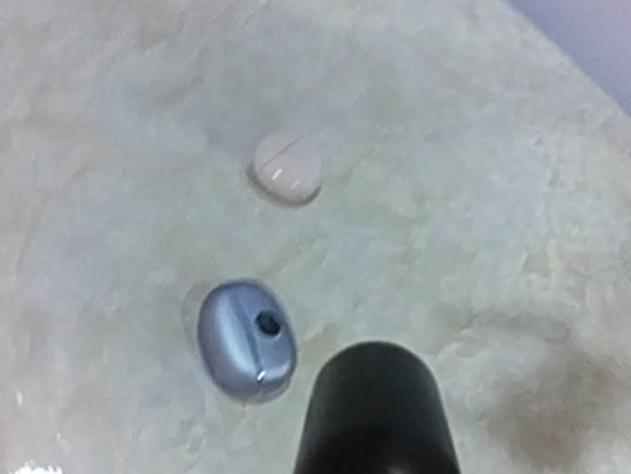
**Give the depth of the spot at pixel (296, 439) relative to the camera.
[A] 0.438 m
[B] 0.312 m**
[B] 0.312 m

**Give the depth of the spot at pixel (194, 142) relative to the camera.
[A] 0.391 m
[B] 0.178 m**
[A] 0.391 m

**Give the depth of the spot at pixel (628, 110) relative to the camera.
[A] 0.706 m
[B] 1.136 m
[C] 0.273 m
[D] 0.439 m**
[A] 0.706 m

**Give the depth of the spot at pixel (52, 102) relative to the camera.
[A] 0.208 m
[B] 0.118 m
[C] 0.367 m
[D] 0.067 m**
[C] 0.367 m

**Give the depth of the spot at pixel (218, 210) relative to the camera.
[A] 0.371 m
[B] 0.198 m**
[A] 0.371 m

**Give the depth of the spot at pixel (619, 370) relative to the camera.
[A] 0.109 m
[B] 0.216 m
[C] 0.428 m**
[C] 0.428 m

